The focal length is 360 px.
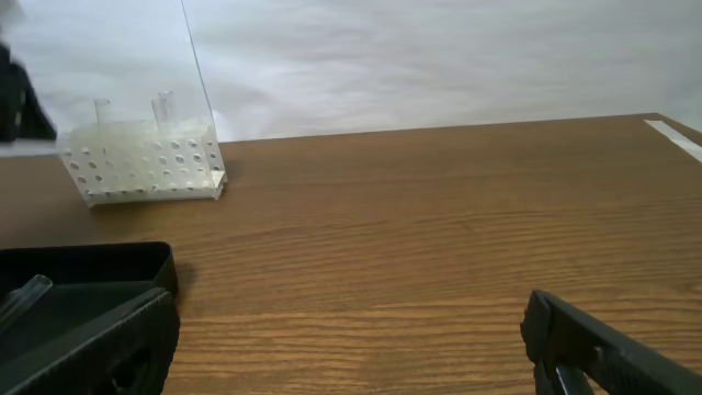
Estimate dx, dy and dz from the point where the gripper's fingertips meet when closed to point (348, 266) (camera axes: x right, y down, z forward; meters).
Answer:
(-0.001, 0.034, 0.259)

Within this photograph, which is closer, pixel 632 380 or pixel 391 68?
pixel 632 380

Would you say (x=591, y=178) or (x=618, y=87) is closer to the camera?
(x=591, y=178)

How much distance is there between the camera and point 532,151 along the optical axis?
537mm

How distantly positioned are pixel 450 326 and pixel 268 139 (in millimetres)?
460

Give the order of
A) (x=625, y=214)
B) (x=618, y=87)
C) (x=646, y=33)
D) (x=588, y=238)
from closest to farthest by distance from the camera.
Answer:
1. (x=588, y=238)
2. (x=625, y=214)
3. (x=646, y=33)
4. (x=618, y=87)

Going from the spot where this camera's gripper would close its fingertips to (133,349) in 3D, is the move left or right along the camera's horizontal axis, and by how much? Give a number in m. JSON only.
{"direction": "left", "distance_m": 0.049}

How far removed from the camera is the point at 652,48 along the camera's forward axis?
576 millimetres

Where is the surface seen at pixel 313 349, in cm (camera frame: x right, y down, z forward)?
(-2.9, 11.7, 28.3)

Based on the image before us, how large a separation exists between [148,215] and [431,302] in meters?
0.36

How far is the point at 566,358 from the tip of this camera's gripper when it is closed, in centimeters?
5.3

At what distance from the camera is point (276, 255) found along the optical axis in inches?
14.92

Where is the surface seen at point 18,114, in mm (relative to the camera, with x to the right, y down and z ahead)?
(-270, -70, 291)

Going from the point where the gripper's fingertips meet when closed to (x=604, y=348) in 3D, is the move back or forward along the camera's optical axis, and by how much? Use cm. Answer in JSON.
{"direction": "back", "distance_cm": 2.9}

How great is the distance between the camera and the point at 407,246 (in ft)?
1.24

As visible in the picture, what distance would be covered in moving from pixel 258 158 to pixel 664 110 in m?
0.71

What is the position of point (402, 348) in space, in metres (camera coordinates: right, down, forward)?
(0.041, 0.115, 0.279)

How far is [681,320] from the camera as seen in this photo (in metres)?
0.28

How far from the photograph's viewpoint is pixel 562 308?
85 millimetres

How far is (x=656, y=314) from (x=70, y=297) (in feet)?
1.70

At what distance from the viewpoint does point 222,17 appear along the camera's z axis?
0.53m

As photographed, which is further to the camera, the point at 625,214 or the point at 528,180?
the point at 528,180

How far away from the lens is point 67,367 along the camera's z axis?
0.06 m

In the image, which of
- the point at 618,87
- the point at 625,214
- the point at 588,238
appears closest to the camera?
the point at 588,238

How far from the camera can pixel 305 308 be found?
1.038ft

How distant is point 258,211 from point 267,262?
9.9 centimetres

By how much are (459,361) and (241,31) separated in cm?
52.4
